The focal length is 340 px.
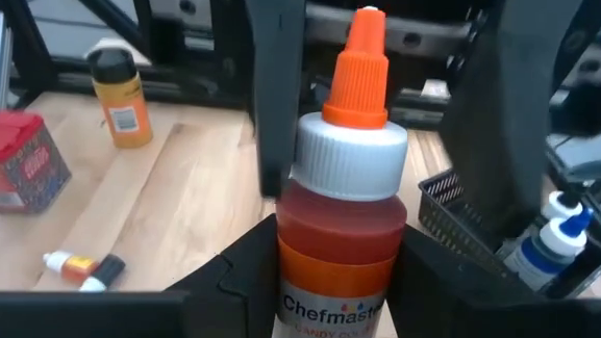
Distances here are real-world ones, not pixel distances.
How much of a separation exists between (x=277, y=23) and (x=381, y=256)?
0.062 metres

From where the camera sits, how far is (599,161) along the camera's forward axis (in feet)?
1.420

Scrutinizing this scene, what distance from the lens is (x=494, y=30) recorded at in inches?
3.55

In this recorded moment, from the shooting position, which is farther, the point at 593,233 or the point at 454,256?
the point at 593,233

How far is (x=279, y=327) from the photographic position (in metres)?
0.092

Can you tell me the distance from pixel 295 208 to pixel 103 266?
278 mm

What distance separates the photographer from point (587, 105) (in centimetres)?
13.2

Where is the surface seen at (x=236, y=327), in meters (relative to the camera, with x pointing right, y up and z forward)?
(-0.011, -0.027, 0.059)

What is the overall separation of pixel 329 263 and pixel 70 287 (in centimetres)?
30.5

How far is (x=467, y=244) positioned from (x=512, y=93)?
284mm

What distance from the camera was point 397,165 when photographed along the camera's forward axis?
7.8 centimetres

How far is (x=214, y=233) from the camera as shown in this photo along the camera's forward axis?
0.343 metres

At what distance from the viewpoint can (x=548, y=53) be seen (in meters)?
0.083

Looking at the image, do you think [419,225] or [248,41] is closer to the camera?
[248,41]

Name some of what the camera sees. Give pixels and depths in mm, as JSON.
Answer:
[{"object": "small red bottle", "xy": [341, 229], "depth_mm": 74}]

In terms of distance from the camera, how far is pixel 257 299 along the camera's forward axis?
0.233 feet

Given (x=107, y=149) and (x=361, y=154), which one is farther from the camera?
(x=107, y=149)

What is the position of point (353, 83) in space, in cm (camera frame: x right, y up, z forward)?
(1.2, 1.9, 7.5)
